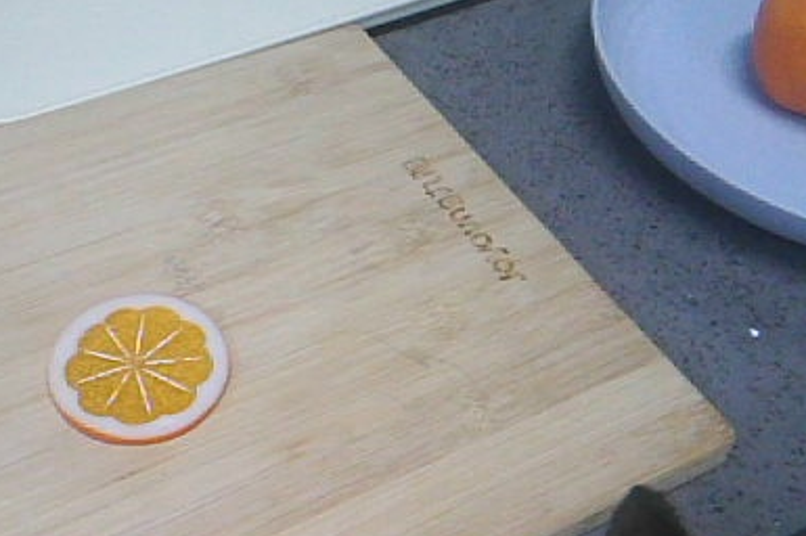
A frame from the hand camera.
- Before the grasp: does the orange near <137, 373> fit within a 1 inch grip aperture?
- no
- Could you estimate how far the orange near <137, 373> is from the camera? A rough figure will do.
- 13 inches
